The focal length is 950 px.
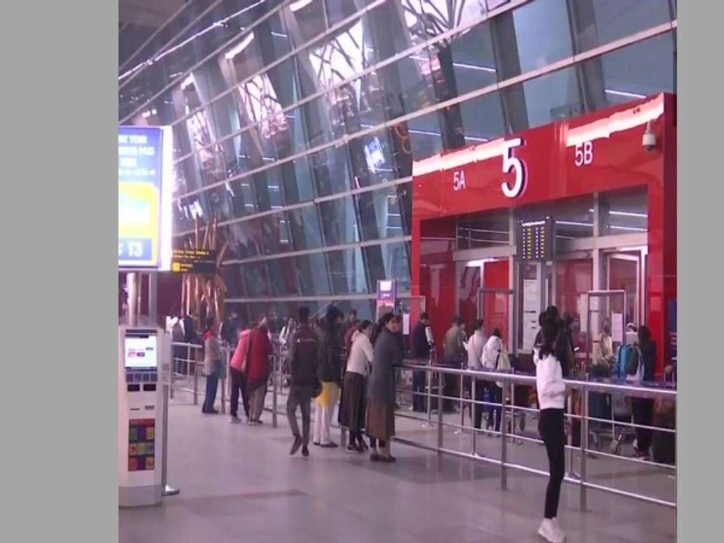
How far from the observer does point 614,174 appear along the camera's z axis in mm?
11616

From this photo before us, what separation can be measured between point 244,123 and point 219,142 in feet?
7.52

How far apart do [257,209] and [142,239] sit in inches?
765

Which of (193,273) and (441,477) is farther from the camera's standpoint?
(193,273)

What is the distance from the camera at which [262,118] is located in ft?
87.3

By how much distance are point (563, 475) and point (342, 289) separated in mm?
16074

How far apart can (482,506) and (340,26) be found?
15.8 metres

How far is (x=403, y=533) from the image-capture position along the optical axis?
277 inches

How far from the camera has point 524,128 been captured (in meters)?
15.7

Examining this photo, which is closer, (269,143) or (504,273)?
(504,273)

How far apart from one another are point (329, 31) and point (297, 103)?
2.59 meters

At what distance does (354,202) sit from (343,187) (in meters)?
0.82

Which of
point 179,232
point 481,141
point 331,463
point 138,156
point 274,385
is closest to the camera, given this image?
point 138,156

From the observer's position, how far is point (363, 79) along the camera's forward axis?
21.0 m

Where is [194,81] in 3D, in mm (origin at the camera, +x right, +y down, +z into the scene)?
(-5555, -6320, 31670)

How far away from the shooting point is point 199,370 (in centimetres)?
2241

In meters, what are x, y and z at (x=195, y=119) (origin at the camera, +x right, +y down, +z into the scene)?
(-5.58, -5.08, 31.95)

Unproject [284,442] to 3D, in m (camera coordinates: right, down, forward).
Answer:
(-0.97, 2.15, 11.90)

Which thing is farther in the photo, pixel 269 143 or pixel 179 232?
pixel 179 232

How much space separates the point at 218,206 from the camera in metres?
30.2

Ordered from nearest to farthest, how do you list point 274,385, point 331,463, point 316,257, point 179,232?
point 331,463, point 274,385, point 316,257, point 179,232

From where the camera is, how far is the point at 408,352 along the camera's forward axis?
1524 cm

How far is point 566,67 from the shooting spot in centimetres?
1438
